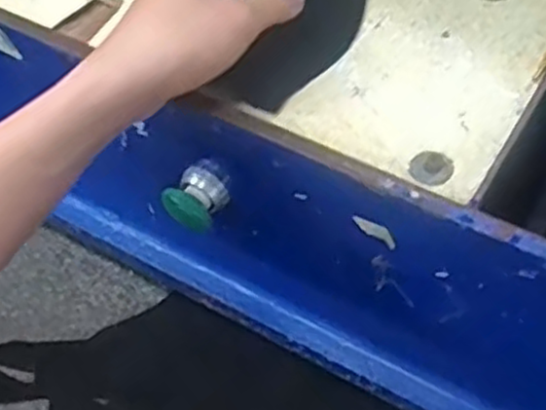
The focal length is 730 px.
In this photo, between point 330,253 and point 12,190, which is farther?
point 330,253

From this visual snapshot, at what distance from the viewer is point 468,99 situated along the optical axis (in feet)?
1.44

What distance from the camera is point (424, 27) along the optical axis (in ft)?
1.57

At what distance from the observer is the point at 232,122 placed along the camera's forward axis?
1.401 ft

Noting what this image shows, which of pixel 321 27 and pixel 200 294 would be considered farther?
pixel 200 294

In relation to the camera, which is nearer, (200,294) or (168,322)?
(200,294)

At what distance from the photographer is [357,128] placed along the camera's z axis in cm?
43.2

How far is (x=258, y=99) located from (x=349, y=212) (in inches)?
3.48

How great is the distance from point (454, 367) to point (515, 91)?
0.646ft

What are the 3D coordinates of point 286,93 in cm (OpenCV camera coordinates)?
(0.8, -6.6, 44.8)

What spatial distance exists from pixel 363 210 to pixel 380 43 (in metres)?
0.12

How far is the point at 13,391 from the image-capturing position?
2.149 ft

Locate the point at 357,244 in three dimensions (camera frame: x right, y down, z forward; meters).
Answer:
(0.052, 0.025, 0.448)

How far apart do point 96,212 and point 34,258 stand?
147mm

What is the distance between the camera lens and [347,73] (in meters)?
0.46

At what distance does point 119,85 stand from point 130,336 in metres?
0.35

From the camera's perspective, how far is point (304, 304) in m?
0.56

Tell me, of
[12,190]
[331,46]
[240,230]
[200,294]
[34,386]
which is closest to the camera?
[12,190]

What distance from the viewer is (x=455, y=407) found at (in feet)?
1.69

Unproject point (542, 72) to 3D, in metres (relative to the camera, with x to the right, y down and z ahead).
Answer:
(0.164, -0.080, 0.447)

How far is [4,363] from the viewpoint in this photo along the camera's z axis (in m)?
0.67

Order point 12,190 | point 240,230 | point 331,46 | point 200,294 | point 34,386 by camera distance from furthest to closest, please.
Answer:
point 34,386, point 200,294, point 240,230, point 331,46, point 12,190

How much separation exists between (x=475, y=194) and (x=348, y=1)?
0.556 feet
